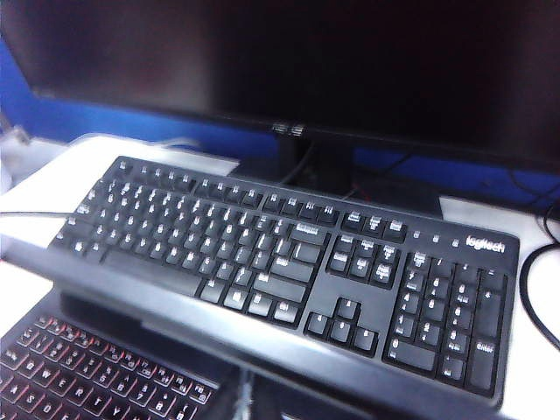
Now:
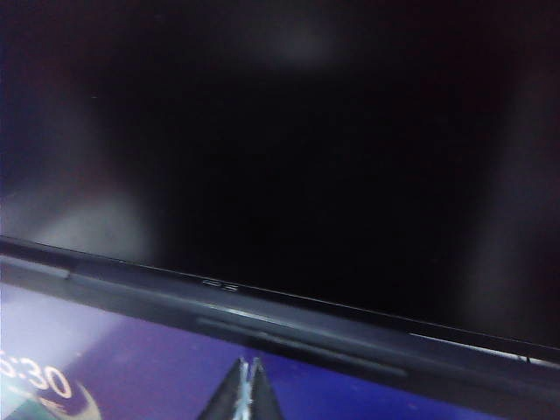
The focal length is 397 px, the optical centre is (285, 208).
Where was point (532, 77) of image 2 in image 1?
out of view
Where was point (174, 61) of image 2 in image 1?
out of view
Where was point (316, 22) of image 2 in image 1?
out of view
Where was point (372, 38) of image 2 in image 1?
out of view
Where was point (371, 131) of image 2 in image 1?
out of view
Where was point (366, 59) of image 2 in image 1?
out of view
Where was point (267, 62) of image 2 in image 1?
out of view
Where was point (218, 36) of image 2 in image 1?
out of view
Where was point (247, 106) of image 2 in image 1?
out of view
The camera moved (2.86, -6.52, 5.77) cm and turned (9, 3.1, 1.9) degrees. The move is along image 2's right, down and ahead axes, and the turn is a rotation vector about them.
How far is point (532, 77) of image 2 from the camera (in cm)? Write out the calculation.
In image 1: out of view, so can't triangulate
Depth ≈ 14.0 cm
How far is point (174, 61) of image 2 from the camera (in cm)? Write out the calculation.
In image 1: out of view, so can't triangulate
Depth ≈ 18.6 cm
